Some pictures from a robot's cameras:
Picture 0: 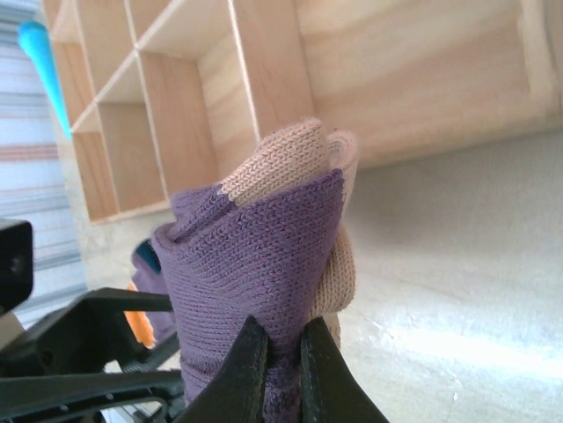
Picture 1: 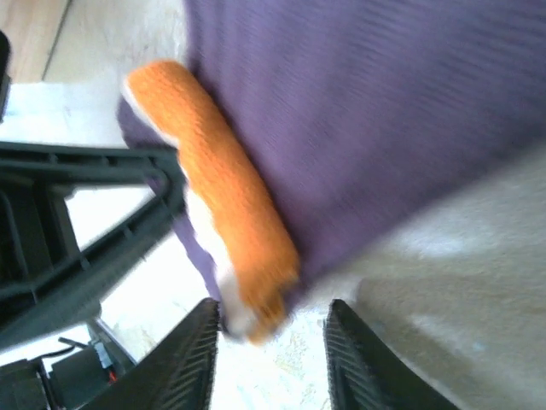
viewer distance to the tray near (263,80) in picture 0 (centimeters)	17.1
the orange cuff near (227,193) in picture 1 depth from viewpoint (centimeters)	9.3
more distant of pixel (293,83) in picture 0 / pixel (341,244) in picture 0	pixel (293,83) in picture 0
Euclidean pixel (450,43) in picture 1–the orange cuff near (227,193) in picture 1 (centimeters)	6.1
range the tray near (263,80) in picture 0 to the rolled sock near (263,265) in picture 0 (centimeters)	12.2
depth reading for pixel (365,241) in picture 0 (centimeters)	19.3
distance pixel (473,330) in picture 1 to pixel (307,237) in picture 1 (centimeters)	4.7
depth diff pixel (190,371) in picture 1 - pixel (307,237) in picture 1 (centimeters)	-3.3
